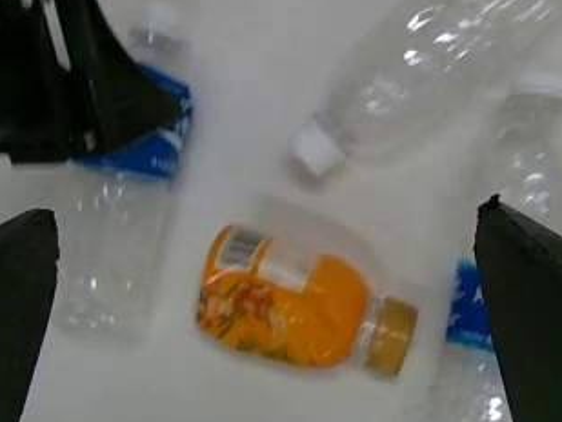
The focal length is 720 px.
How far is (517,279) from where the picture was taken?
0.122 m

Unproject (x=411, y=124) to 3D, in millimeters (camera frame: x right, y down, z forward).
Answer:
(79, -53, 432)

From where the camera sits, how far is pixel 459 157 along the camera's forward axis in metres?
0.419

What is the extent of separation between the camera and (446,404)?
401mm

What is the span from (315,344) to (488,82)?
18.2cm

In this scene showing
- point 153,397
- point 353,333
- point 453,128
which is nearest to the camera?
point 353,333

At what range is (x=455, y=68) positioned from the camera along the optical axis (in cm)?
42.8

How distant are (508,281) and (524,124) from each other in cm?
30.1

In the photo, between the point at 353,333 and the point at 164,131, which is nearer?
the point at 353,333

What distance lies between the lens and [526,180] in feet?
1.318

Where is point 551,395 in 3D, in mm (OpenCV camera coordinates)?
(40, 27, 109)

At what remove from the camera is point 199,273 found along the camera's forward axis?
1.529 ft

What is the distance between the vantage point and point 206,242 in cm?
46.8

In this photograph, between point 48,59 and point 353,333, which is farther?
point 353,333

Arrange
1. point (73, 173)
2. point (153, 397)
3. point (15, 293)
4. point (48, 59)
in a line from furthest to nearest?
point (73, 173)
point (153, 397)
point (48, 59)
point (15, 293)

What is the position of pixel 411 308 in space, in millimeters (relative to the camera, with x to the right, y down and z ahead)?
(70, 51, 394)

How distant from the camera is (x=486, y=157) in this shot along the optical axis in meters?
0.413

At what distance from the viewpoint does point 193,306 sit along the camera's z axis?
1.520ft

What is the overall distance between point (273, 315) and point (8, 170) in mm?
264

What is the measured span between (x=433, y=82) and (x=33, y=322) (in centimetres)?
33.9

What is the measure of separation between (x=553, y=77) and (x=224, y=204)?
21.5 cm

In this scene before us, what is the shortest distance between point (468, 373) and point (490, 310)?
273mm

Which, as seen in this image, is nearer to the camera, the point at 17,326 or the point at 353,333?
the point at 17,326
